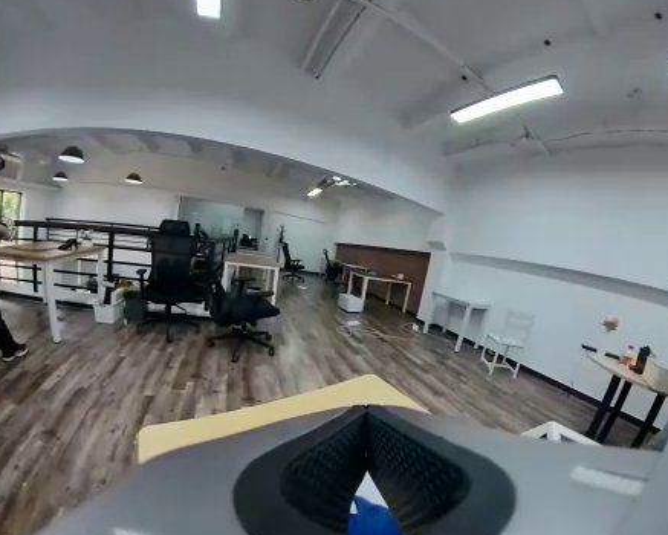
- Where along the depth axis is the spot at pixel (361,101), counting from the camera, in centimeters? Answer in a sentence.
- From the viewpoint of this photo, the spot at pixel (361,101) is 303.4 centimeters away.
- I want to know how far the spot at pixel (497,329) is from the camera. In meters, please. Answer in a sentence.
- The spot at pixel (497,329) is at a depth of 2.816 meters.
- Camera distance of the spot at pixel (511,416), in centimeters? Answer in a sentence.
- The distance between the lens and the spot at pixel (511,416) is 139.5 centimeters.
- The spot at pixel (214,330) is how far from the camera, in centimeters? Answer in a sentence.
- The estimated depth of the spot at pixel (214,330) from the camera is 242.5 centimeters.
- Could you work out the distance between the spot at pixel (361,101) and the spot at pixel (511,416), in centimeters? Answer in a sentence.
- The spot at pixel (361,101) and the spot at pixel (511,416) sit about 424.0 centimeters from each other.
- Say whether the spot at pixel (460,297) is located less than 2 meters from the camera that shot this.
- No
